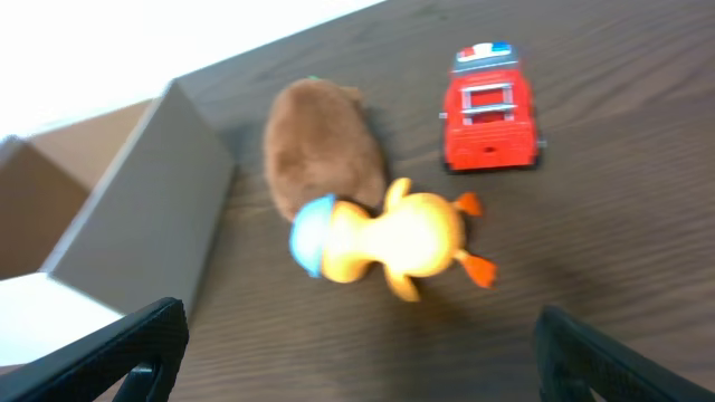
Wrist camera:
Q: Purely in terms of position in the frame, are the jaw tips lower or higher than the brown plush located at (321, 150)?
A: The jaw tips are lower in the frame.
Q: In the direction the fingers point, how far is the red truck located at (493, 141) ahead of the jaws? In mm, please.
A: 155 mm.
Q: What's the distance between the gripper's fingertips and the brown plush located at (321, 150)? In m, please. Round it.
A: About 0.16 m from the brown plush located at (321, 150).
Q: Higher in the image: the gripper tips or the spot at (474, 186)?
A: In the image, the spot at (474, 186) appears higher than the gripper tips.
